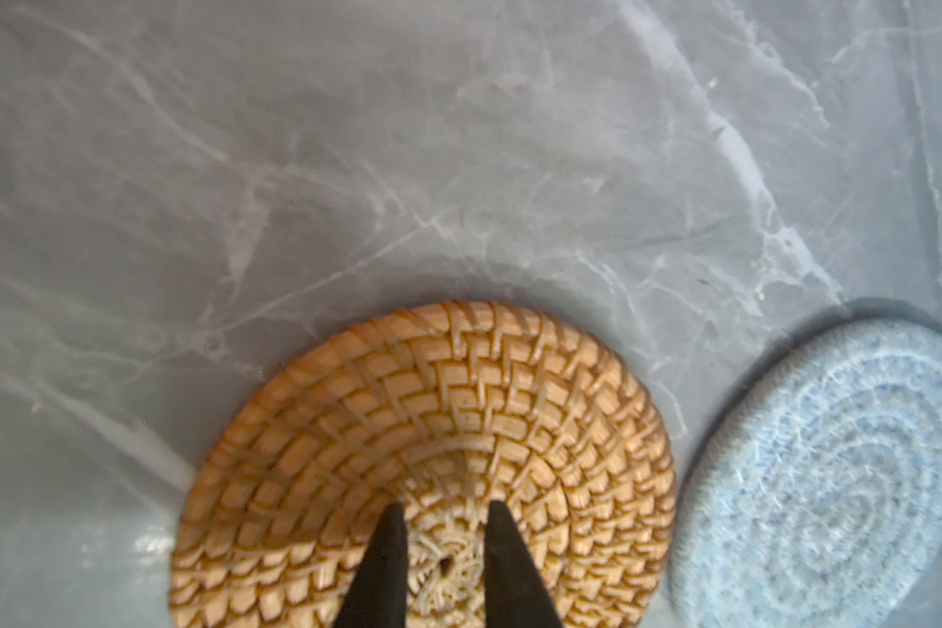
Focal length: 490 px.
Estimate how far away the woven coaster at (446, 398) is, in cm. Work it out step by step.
Real size: about 10.4 cm
Edges: (187, 498), (674, 498)
Size in pixels = 674 - 187 = 487 px
Distance from the camera = focal length * real size / size in pixels = 490 * 10.4 / 487 = 10.5 cm
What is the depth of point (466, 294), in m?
0.100
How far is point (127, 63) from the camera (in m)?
0.076
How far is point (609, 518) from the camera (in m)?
0.111
